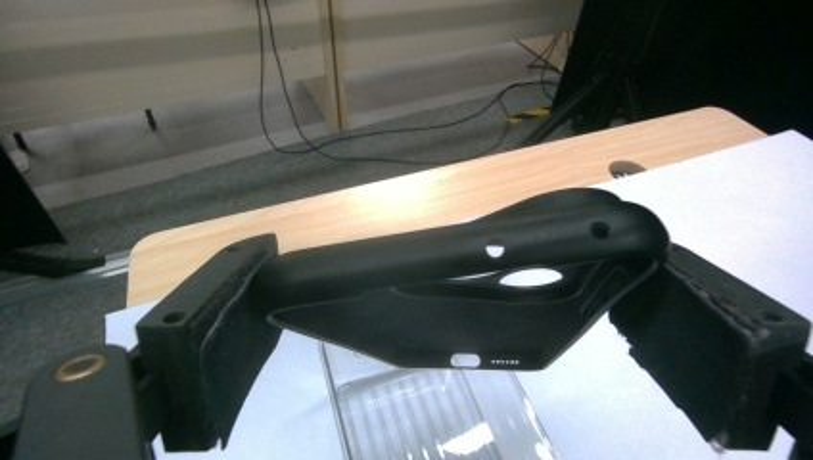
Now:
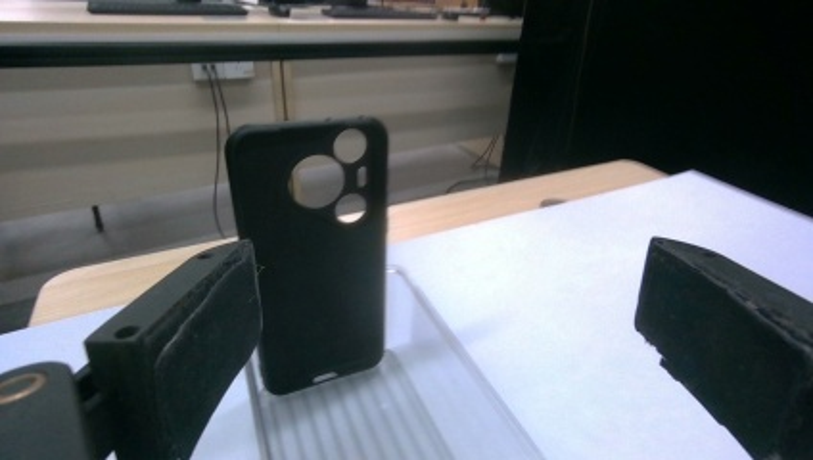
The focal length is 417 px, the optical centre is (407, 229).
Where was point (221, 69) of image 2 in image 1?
out of view
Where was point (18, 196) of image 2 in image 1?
[77, 100]
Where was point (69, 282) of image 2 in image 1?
[152, 249]
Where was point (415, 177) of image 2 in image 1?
[465, 77]
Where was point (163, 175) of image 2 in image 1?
[209, 78]
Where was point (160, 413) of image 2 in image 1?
on the gripper
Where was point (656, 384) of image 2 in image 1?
hidden
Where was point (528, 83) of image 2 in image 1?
out of view
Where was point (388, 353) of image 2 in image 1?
hidden
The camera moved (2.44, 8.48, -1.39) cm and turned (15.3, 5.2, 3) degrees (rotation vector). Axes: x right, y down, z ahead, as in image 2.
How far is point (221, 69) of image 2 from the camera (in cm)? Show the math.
Same point in image 1: out of view, so can't triangulate
Estimated depth ~ 123.7 cm
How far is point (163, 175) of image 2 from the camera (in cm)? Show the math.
Same point in image 1: (209, 78)
Lens distortion: small
Without the rotation = (209, 78) rotated by (-15.3, -5.2, -3) degrees = (168, 202)
Disparity in y = 202 - 175 = 27 px
Pixels from centre = 202 - 229 = -27 px
Depth = (focal length * move down - pixels from centre * move ahead) / disparity = (417 * 8.48 - (-27) * (-1.39)) / 27 = (3536.16 - 37.53) / 27 = 3498.63 / 27 = 129.6 cm
